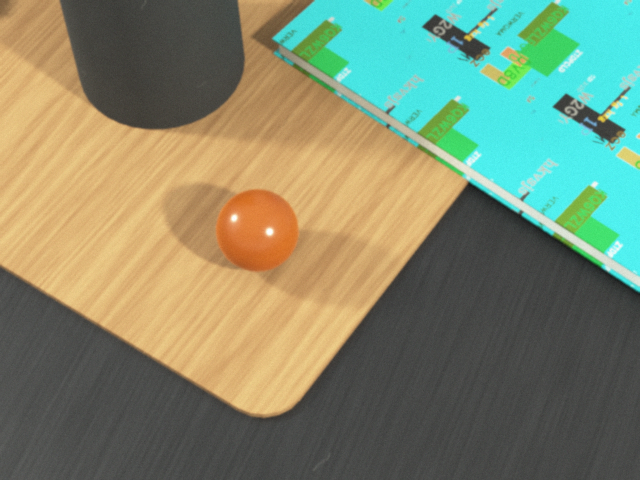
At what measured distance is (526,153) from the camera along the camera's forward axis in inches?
24.66

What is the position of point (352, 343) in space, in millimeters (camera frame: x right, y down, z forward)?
(12, 38, 597)

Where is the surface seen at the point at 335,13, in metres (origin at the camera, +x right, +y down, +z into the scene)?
(0.006, -0.093, 0.670)

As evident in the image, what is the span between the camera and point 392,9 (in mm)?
670

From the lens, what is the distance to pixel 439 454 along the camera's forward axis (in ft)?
1.871

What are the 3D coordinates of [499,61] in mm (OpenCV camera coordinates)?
(72, -72, 652)

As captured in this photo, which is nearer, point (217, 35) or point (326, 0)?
point (217, 35)

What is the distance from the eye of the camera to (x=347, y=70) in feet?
2.142

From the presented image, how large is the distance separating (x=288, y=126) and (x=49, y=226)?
0.337 ft

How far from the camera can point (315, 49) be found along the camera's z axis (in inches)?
25.98

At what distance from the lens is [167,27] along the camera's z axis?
1.984ft

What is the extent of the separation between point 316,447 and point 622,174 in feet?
0.520

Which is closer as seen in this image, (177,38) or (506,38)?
(177,38)

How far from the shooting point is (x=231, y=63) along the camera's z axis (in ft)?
2.126

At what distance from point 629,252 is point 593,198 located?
27 mm

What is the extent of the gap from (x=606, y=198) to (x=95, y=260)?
195mm

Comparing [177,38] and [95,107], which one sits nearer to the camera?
[177,38]

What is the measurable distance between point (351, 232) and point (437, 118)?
0.192 ft

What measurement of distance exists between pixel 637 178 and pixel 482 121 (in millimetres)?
64

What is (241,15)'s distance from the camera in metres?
0.685

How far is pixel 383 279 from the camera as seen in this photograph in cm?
60.9
